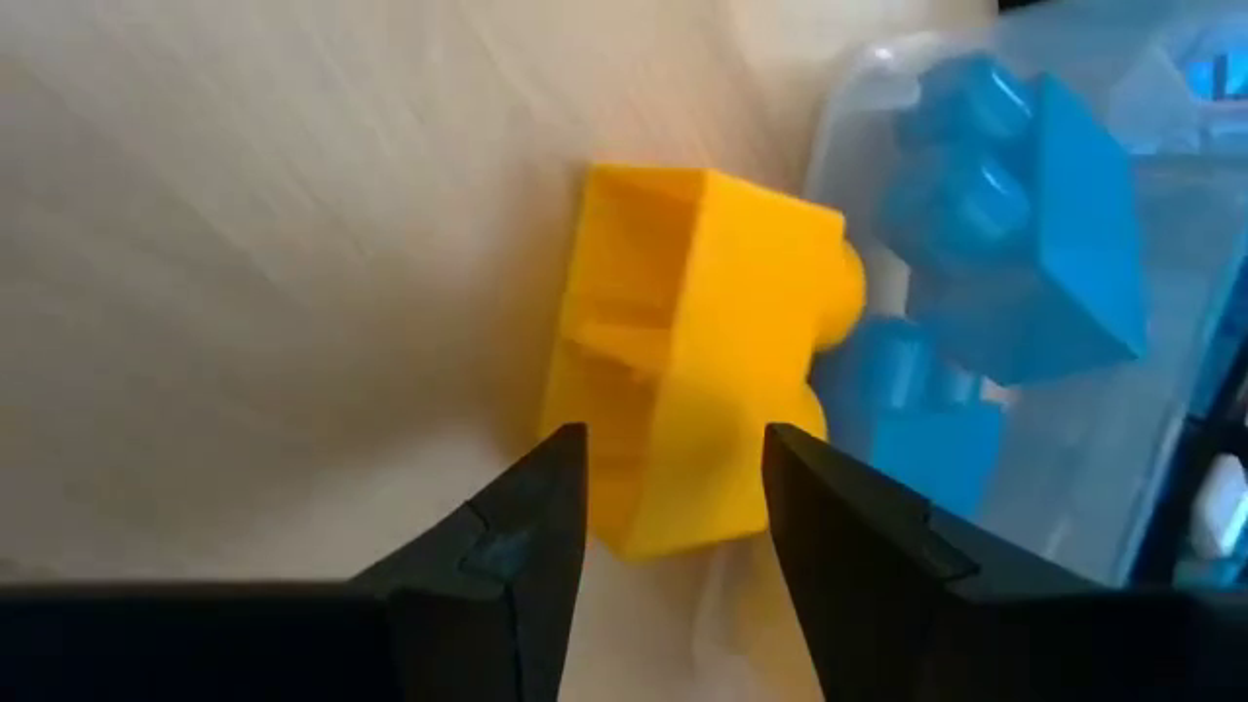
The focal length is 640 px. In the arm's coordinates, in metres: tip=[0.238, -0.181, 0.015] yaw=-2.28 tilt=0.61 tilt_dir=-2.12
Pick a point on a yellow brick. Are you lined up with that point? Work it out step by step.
Yellow brick: pixel (701, 371)
Going straight down, the gripper lands at: (683, 459)
Gap right in the image ≈ 0.002 m
Gap up in the image ≈ 0.016 m
Image right, in the arm's axes = (cos(yaw), sin(yaw)) = (cos(-2.28), sin(-2.28)) = (-0.651, -0.759)
Image up, in the arm's axes = (-sin(yaw), cos(yaw)) = (0.759, -0.651)
Move = gap right × image right + gap up × image up = 0.002 × (-0.651, -0.759) + 0.016 × (0.759, -0.651) = (0.011, -0.012) m
Goal = tip + move = (0.238, -0.181) + (0.011, -0.012) = (0.249, -0.193) m
Distance to move = √(0.011² + (-0.012)²) = 0.016 m
Lined up (within 0.02 m)? 0.016 < 0.02, so yes
